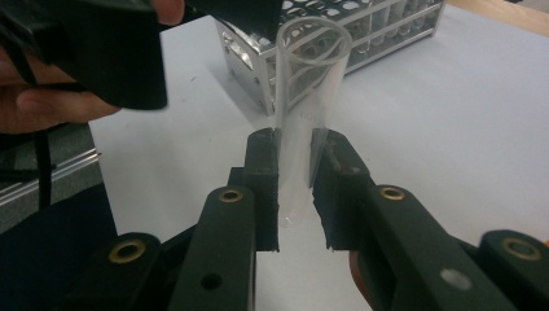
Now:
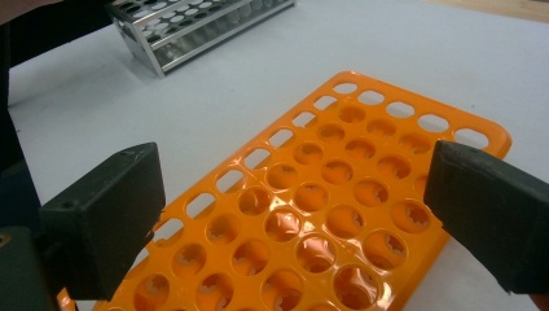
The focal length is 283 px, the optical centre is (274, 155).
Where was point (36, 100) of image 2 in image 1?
[118, 111]
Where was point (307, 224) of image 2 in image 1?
out of view
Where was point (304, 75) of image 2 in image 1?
[466, 157]
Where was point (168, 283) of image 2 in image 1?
out of view
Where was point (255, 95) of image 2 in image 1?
[400, 174]
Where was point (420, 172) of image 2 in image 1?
out of view
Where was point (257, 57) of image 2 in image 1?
[392, 110]
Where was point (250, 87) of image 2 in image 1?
[391, 159]
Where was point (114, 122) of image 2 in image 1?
[213, 171]
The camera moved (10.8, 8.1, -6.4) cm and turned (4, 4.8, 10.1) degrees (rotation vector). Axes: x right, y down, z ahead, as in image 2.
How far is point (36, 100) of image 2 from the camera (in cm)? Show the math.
Same point in image 1: (118, 111)
Lens distortion: small
Corrected for the turn = (118, 111) rotated by (-4, -4.8, -10.1) degrees = (83, 161)
Disparity in y = 161 - 100 = 61 px
Pixels from centre = 161 - 155 = 6 px
Depth = (focal length * move down - pixels from centre * move ahead) / disparity = (283 * 8.1 - 6 * (-6.4)) / 61 = (2292.3 - (-38.4)) / 61 = 2330.7 / 61 = 38.2 cm
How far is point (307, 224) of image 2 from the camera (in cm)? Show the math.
Same point in image 1: out of view, so can't triangulate
Depth by eye ~ 14.4 cm
